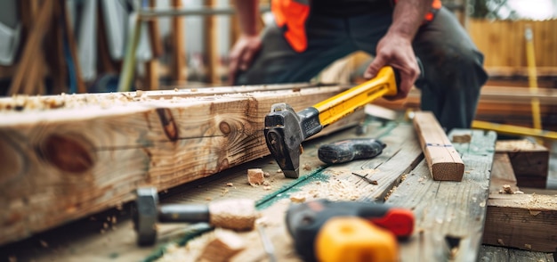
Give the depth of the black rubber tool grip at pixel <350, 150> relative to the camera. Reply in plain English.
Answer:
The depth of the black rubber tool grip at pixel <350, 150> is 131.4 cm.
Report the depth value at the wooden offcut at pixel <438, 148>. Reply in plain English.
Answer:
From the viewpoint of this photo, the wooden offcut at pixel <438, 148> is 132.6 cm away.
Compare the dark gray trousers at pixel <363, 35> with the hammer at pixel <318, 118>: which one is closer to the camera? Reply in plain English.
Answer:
Of the hammer at pixel <318, 118> and the dark gray trousers at pixel <363, 35>, the one nearer the lens is the hammer.
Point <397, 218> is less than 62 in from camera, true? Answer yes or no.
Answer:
Yes
